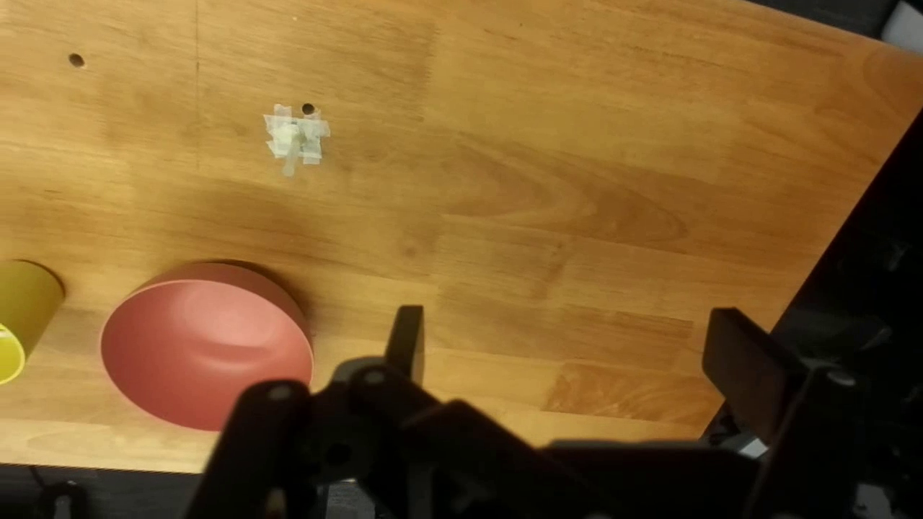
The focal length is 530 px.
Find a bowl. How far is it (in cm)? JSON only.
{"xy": [203, 336], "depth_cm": 50.5}
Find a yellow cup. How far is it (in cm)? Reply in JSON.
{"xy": [30, 287], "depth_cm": 42.9}
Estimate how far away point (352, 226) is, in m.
0.47
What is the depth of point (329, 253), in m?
0.48
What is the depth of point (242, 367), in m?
0.52
